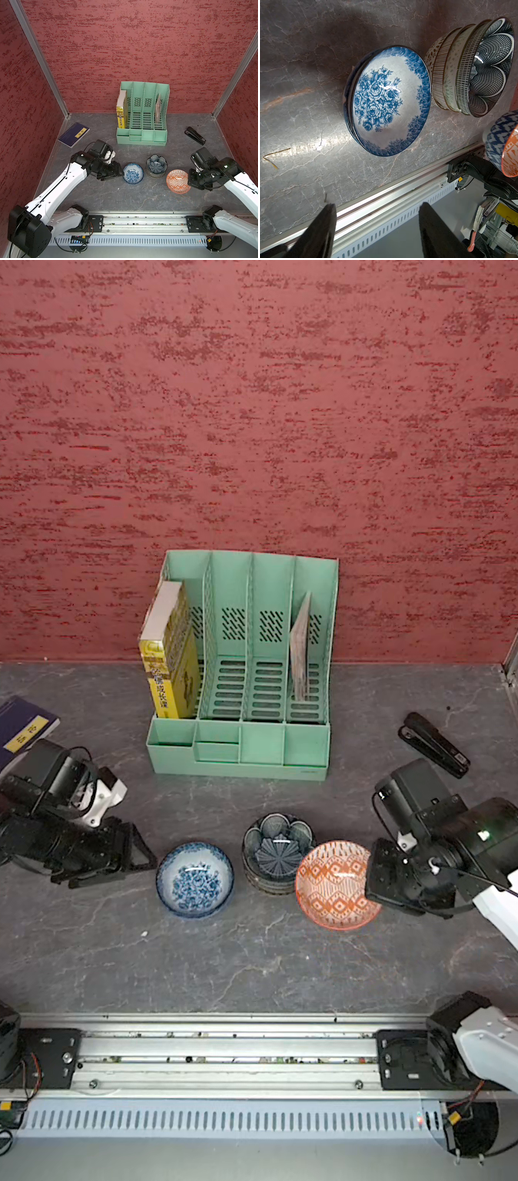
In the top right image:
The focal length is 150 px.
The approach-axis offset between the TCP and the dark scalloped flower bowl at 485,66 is 185 millimeters.
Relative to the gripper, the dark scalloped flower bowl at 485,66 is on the right.
